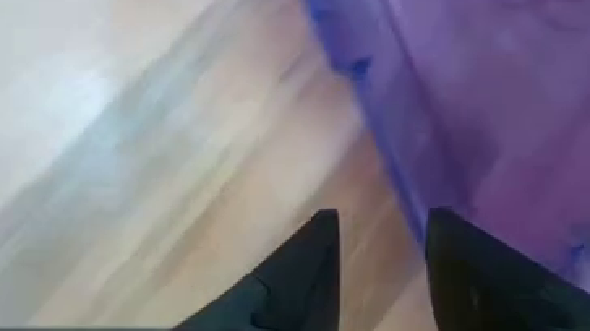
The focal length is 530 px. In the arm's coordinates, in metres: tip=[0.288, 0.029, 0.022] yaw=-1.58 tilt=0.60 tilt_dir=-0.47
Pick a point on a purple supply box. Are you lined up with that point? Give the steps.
Purple supply box: pixel (555, 44)
Where the gripper would land if lowered straight down: (346, 234)
Error right in the picture ≈ 0.064 m
Error up in the picture ≈ 0.056 m
Picture right, in the arm's axes = (cos(yaw), sin(yaw)) = (cos(-1.58), sin(-1.58)) = (-0.009, -1.000)
Picture up, in the arm's axes = (-sin(yaw), cos(yaw)) = (1.000, -0.009)
Move = error right * picture right + error up * picture up = 0.064 * (-0.009, -1.000) + 0.056 * (1.000, -0.009) = (0.055, -0.065) m
New position = tip + move = (0.288, 0.029) + (0.055, -0.065) = (0.343, -0.036) m
Length of the move = sqrt(0.055^2 + (-0.065)^2) = 0.085 m
Lined up (within 0.02 m)? 0.085 >= 0.02, so no
